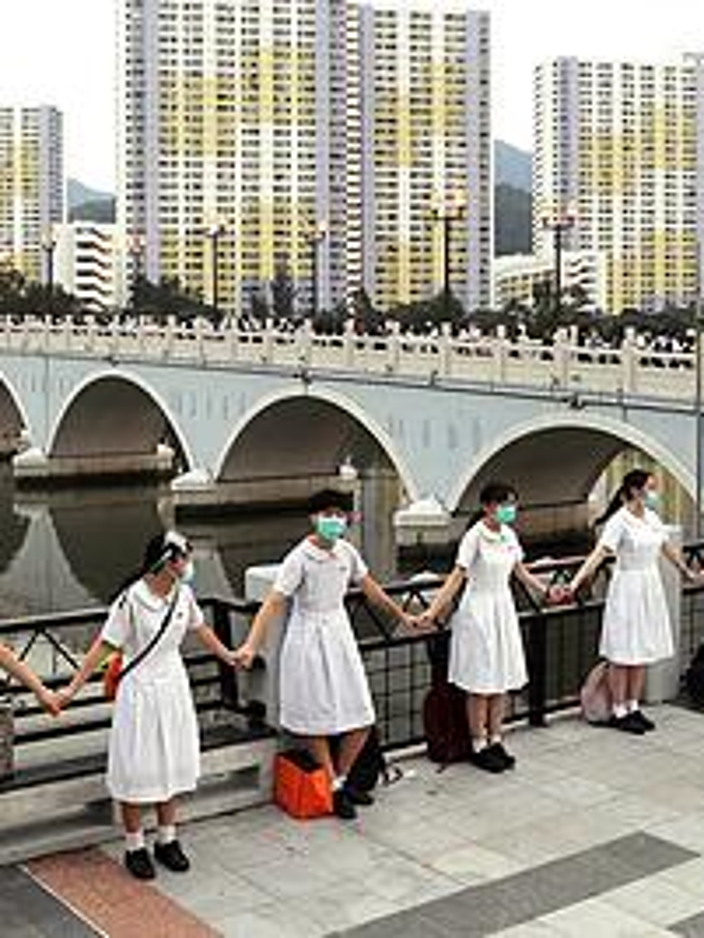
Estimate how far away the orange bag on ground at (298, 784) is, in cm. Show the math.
Opposite edges: (302, 751), (302, 819)
True size ≈ 31.9 cm
Size in the image = 819 - 751 = 68 px
Focal length ≈ 1410 px
Depth = focal length × true size / size in the image = 1410 × 31.9 / 68 = 661.5 cm
